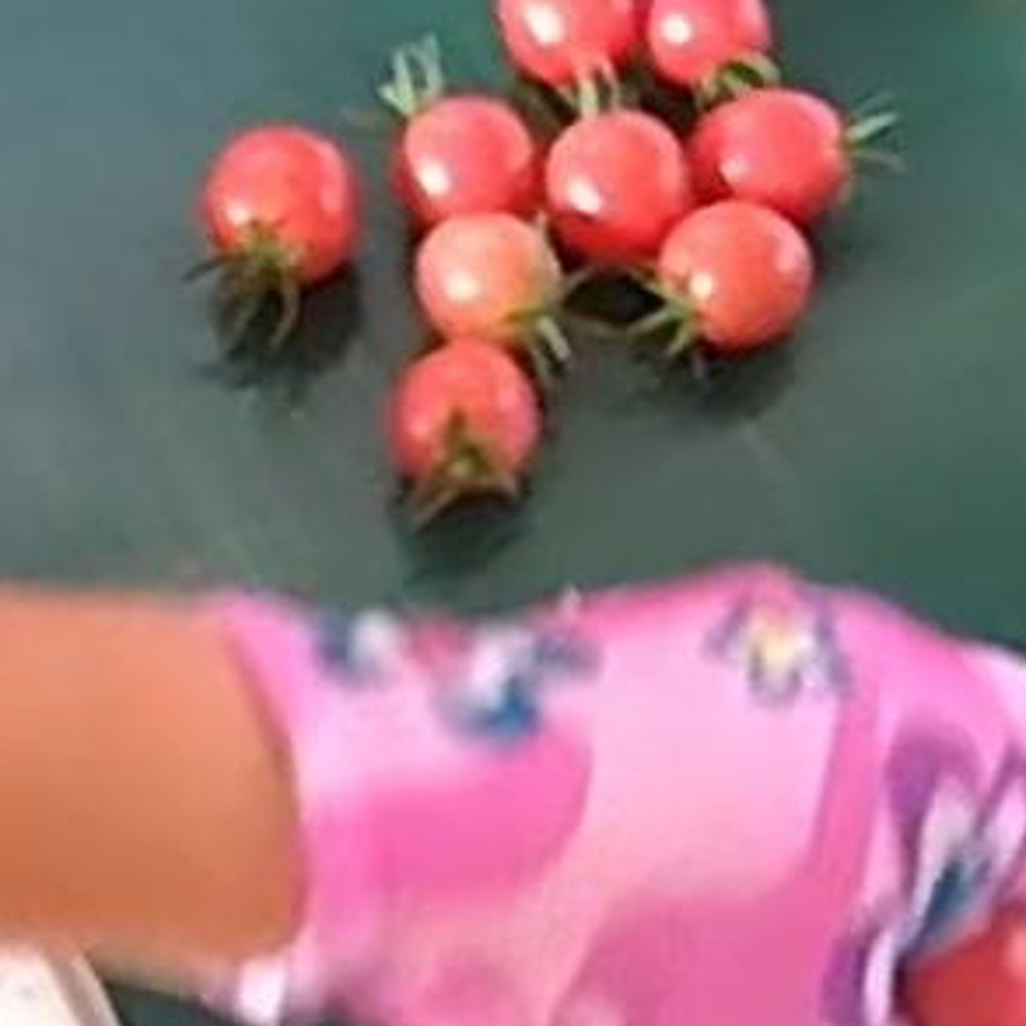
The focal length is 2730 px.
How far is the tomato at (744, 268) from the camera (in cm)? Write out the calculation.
Edge pixels: (653, 278), (815, 278)
True size ≈ 3.1 cm
Size in the image = 815 - 653 = 162 px
Depth = focal length * true size / size in the image = 2730 * 3.1 / 162 = 52.2 cm
